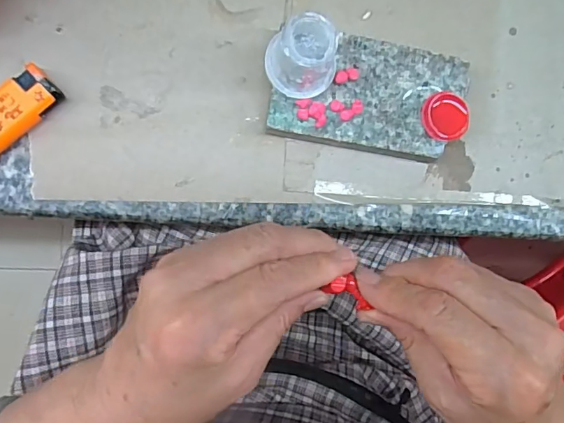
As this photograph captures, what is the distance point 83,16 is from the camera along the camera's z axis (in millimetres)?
276

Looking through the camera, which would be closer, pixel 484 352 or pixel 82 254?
pixel 484 352

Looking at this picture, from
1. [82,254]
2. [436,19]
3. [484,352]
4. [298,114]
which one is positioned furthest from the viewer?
[82,254]

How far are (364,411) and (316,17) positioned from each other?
0.26m

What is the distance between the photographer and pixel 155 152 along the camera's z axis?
27.7 cm

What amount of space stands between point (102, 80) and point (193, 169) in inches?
2.75

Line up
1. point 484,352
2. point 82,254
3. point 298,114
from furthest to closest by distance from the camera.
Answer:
1. point 82,254
2. point 298,114
3. point 484,352

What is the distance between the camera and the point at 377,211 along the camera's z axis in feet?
0.94

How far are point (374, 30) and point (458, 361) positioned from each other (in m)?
0.20

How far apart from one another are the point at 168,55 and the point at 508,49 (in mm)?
206

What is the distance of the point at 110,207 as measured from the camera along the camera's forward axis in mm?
277

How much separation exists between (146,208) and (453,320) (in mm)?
178

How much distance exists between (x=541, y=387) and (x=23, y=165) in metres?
0.28

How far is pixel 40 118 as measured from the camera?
26.8 centimetres

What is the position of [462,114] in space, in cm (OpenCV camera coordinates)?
(10.4, -5.5, 26.8)

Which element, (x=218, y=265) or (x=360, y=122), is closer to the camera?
(x=218, y=265)

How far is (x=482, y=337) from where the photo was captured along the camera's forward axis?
181 millimetres

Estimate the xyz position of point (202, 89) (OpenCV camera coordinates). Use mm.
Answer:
(-45, -70, 281)

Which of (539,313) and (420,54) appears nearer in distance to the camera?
(539,313)

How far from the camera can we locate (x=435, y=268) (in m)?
0.20

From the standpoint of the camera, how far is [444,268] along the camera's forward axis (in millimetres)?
200

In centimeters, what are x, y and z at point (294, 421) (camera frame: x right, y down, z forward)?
(0.8, 13.0, 28.8)

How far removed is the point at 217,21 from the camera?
28.2 cm
